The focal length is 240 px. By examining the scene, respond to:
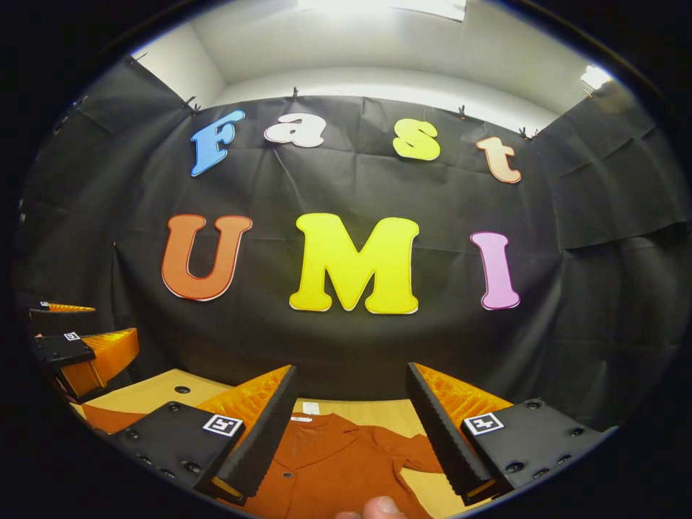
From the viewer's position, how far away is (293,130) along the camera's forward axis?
765mm

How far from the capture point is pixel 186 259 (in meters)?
0.617

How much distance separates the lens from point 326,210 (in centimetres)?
69.3

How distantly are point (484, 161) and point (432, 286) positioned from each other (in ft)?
2.350

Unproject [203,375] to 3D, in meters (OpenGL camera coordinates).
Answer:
(-0.509, -0.455, -0.602)

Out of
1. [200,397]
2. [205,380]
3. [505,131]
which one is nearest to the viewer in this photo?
[200,397]

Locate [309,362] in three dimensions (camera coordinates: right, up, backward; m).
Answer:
(-0.109, -0.340, -0.611)

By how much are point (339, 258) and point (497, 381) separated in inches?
31.74

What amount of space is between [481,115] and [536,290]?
1.092 metres

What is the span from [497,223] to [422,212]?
31.9cm

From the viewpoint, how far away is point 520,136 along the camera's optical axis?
847 mm

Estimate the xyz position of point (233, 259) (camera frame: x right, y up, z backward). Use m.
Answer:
(-0.338, 0.003, -0.639)

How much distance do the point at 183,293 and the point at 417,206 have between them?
32.63 inches

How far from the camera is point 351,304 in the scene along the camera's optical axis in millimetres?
628

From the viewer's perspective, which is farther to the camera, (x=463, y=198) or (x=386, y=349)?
(x=463, y=198)

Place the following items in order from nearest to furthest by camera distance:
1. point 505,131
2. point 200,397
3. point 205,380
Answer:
point 200,397 < point 205,380 < point 505,131

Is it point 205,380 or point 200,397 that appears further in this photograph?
point 205,380

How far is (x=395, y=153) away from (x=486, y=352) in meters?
0.899

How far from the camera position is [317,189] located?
712 mm

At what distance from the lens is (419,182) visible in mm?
755

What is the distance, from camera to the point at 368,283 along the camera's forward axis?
2.116 ft

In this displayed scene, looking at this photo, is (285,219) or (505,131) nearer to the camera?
(285,219)

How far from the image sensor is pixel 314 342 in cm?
60.8
